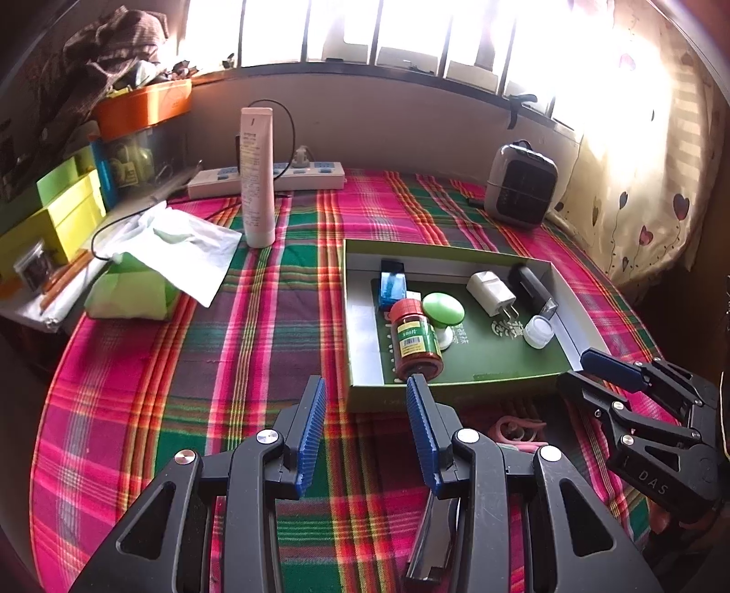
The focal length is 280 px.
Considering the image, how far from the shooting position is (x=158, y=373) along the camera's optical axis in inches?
6.54

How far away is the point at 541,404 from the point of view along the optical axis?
185 millimetres

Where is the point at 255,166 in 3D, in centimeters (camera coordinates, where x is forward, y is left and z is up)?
(21.8, 9.9, 13.1)

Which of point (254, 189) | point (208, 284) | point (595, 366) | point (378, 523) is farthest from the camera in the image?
point (254, 189)

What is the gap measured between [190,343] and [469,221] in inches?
15.69

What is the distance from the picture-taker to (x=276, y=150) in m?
0.50

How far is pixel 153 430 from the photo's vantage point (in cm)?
13.7

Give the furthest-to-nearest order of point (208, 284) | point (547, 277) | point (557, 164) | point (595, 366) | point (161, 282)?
1. point (557, 164)
2. point (547, 277)
3. point (208, 284)
4. point (161, 282)
5. point (595, 366)

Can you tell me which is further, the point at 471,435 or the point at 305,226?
the point at 305,226

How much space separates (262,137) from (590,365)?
32.1 centimetres

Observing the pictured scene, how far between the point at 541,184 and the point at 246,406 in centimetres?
48.7

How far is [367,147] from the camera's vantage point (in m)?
0.51

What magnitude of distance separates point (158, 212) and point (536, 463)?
13.61 inches

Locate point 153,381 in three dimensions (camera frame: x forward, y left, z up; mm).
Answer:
(161, 156, -53)

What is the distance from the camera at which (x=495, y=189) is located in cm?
38.3

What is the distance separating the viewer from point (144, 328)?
19.0 centimetres

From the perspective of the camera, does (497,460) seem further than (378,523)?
No

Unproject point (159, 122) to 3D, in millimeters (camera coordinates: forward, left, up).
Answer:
(314, 364, 336)

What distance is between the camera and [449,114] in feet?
1.51

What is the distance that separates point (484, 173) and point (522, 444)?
589 mm

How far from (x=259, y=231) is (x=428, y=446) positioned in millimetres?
260

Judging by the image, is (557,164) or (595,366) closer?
(595,366)

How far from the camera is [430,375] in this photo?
17.9cm
